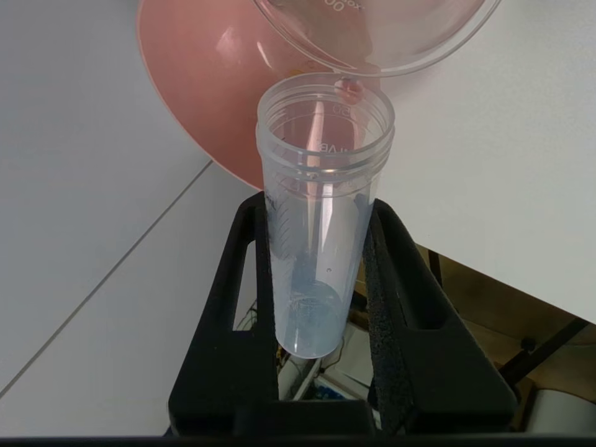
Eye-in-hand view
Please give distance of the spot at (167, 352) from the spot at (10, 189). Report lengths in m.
0.339m

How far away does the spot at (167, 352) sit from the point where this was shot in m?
0.537m

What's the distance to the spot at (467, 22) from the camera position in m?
0.102m

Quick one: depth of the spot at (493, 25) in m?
0.199m

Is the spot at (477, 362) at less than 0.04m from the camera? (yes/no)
no

